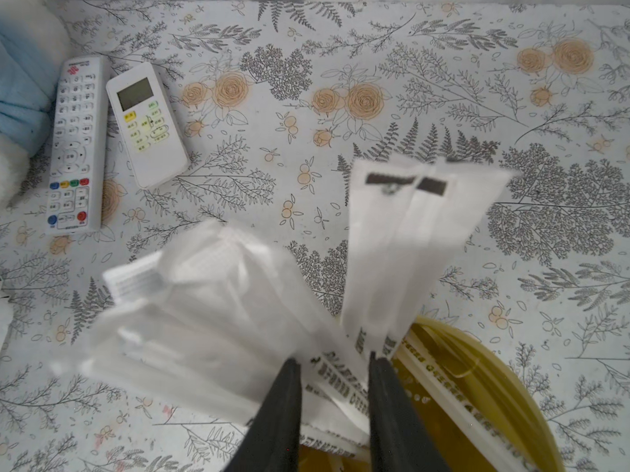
Question: How far does the long white remote at x=75, y=195 extend at its longest? (Unit: cm)
Answer: Around 17.8 cm

Question: Camera distance of the long white remote at x=75, y=195? (Unit: cm)
Answer: Around 29.4 cm

